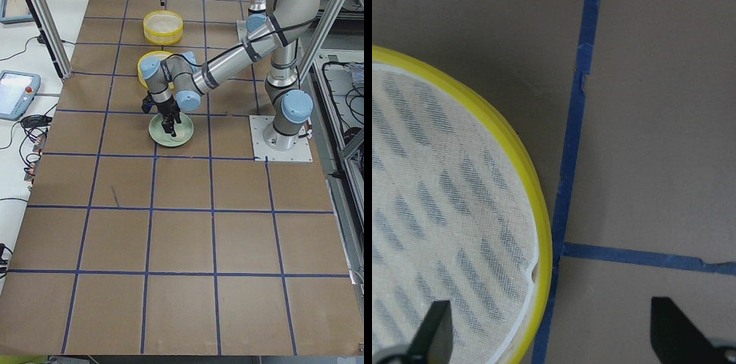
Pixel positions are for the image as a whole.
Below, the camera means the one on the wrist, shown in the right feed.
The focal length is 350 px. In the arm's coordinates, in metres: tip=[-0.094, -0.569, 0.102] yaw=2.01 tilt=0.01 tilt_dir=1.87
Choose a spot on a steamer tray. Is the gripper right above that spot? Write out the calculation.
Steamer tray: pixel (507, 144)
Going straight down, the gripper lands at: (542, 270)
Gap right in the image: about -0.019 m
Gap up in the image: about 0.075 m
Image right, in the arm's axes = (cos(yaw), sin(yaw)) = (cos(2.01), sin(2.01)) = (-0.425, 0.905)
Image up, in the arm's axes = (-sin(yaw), cos(yaw)) = (-0.905, -0.425)
Move = gap right * image right + gap up * image up = -0.019 * (-0.425, 0.905) + 0.075 * (-0.905, -0.425) = (-0.060, -0.049) m
New position = tip + move = (-0.094, -0.569) + (-0.060, -0.049) = (-0.154, -0.618) m
Distance to move = sqrt((-0.060)^2 + (-0.049)^2) = 0.077 m
Lined up (within 0.02 m)? 0.077 >= 0.02, so no
